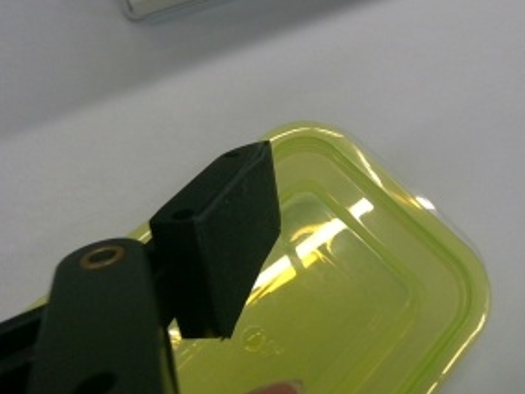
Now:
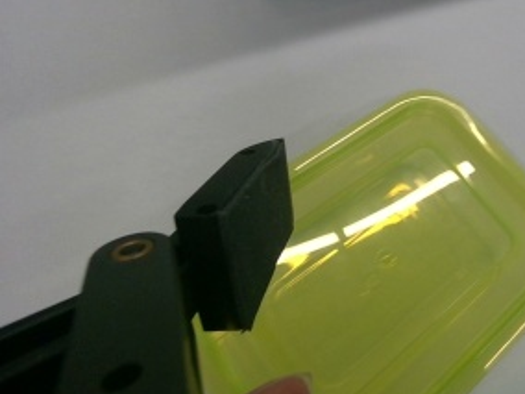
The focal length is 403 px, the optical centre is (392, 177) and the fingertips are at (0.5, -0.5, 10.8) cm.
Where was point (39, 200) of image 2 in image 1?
out of view
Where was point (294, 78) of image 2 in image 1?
[169, 119]
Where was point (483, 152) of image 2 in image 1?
[376, 189]
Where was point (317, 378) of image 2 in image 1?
out of view
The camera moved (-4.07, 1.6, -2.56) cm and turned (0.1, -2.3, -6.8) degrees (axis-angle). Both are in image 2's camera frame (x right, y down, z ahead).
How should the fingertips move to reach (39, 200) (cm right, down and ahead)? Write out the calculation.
In image 1: out of view, so can't triangulate
Estimated depth ≈ 19.0 cm
Right of the camera ≈ -16.8 cm
Down from the camera ≈ 1.1 cm
From the fingertips = (right, down, depth) − fingertips = (-16.8, 1.1, 19.0) − (0.5, -0.5, 10.8) = (-17.3, 1.6, 8.2) cm
Between the fingers? no
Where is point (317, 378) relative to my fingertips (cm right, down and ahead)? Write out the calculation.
In image 1: out of view, so can't triangulate
Estimated depth ≈ 18.0 cm
Right of the camera = (x − centre x) × depth ÷ focal length = (317 − 392) × 18.0 ÷ 403 = -3.3 cm
Down from the camera = (y − centre y) × depth ÷ focal length = (378 − 177) × 18.0 ÷ 403 = 9.0 cm
From the fingertips = (right, down, depth) − fingertips = (-3.3, 9.0, 18.0) − (0.5, -0.5, 10.8) = (-3.8, 9.5, 7.2) cm
Between the fingers? no
